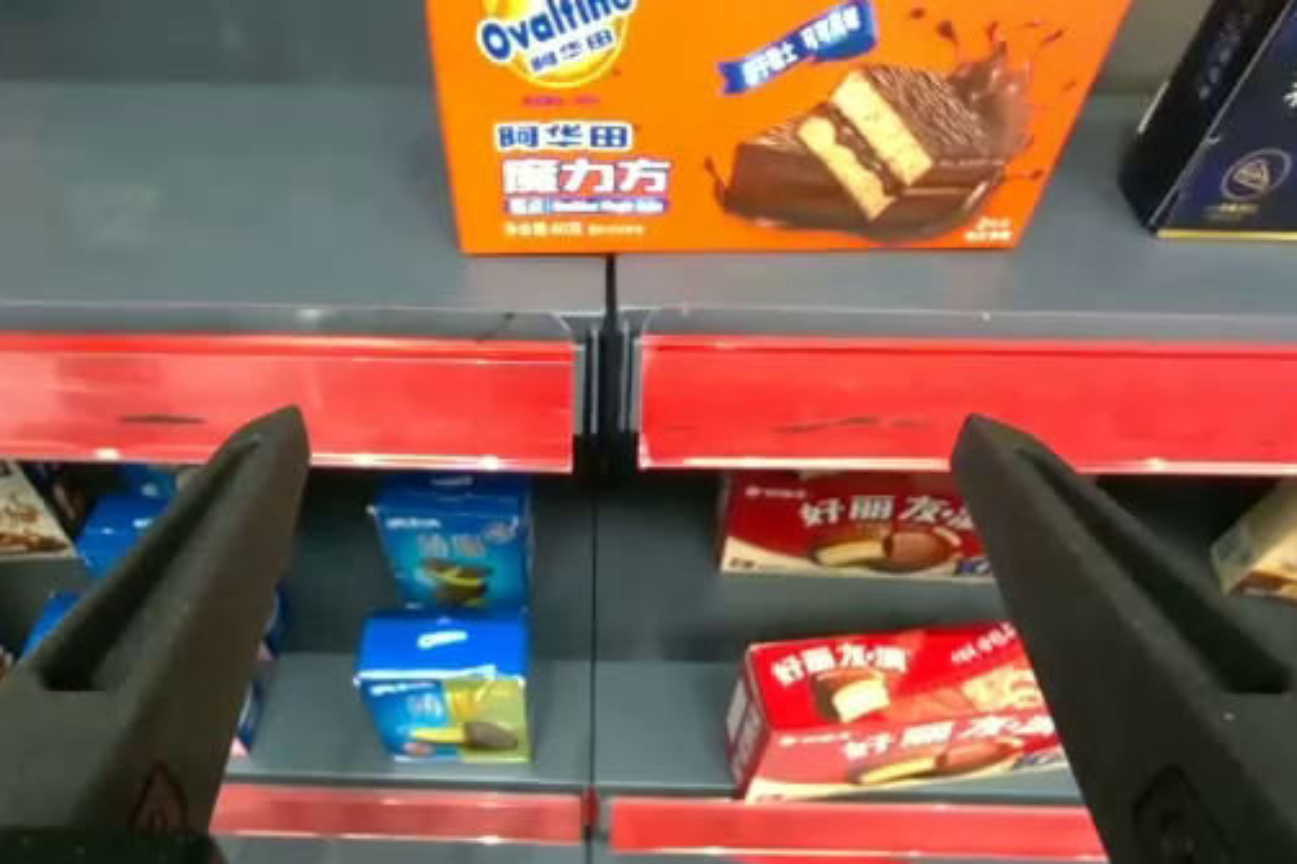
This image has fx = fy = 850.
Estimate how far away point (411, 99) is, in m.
0.33
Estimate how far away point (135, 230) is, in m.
0.28
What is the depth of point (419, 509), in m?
0.51
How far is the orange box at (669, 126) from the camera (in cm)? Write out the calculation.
Real size ≈ 17.1 cm
Edges: (444, 126), (1071, 126)
Size in pixels = 1071 − 444 = 627 px
Distance = focal length × real size ÷ size in pixels = 850 × 17.1 ÷ 627 = 23.2 cm
